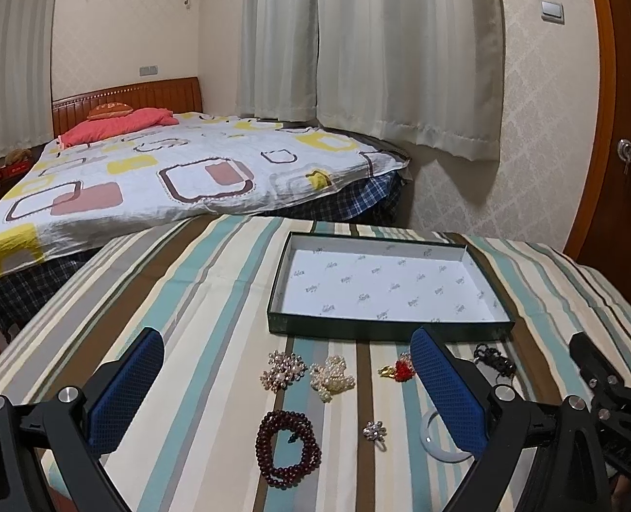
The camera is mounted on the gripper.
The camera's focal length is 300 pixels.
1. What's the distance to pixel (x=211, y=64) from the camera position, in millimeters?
approx. 2118 mm
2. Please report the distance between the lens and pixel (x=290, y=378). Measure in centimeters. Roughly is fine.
approx. 29 cm
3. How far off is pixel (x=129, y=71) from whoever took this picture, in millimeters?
approx. 1863 mm
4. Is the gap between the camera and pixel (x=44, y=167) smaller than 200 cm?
yes
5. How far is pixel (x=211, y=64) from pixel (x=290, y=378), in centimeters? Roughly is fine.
approx. 270 cm
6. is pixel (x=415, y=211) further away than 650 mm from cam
yes
